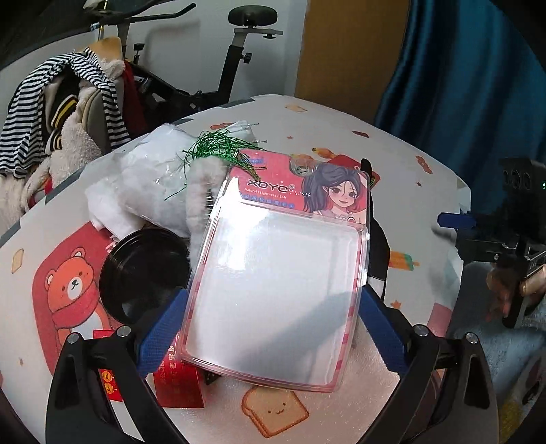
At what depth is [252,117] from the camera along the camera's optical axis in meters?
0.39

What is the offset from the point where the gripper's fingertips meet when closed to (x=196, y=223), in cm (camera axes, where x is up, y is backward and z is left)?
(3.7, -1.0, 5.2)

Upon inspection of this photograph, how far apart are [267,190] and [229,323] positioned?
0.271 feet

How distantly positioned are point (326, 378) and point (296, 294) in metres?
0.06

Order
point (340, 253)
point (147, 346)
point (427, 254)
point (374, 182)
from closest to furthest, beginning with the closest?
point (147, 346)
point (340, 253)
point (427, 254)
point (374, 182)

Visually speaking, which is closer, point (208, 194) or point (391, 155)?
point (208, 194)

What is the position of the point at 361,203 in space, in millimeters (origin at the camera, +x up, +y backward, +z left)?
(16, -130, -60)

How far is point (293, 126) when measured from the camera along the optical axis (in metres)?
0.37

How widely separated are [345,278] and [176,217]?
0.456ft

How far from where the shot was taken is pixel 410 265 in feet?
0.63

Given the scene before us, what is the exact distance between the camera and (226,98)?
806 mm

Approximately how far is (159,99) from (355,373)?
3.811ft

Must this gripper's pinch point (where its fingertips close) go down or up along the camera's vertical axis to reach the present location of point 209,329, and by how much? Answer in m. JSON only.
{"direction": "down", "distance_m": 0.021}

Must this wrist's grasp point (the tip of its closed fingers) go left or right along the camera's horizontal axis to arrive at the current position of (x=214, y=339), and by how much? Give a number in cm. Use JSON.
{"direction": "left", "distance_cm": 3.1}

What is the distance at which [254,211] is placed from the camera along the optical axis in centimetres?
12.7

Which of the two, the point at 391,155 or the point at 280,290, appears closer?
the point at 280,290

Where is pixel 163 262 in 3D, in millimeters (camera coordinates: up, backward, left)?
(-30, -159, 91)

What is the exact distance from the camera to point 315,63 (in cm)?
46.3

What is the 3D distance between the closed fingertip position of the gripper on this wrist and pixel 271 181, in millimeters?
64

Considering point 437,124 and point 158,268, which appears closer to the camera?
point 158,268

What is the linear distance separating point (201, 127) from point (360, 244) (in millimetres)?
353

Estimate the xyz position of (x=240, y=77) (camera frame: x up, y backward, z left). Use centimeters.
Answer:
(81.2, -91.8, 16.6)

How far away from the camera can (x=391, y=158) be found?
333 mm

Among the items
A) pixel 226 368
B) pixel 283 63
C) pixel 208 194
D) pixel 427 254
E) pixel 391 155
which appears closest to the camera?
pixel 226 368

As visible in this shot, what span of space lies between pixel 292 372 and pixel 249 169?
128 mm

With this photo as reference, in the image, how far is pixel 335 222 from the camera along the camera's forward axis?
125 millimetres

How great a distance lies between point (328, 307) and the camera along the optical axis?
108mm
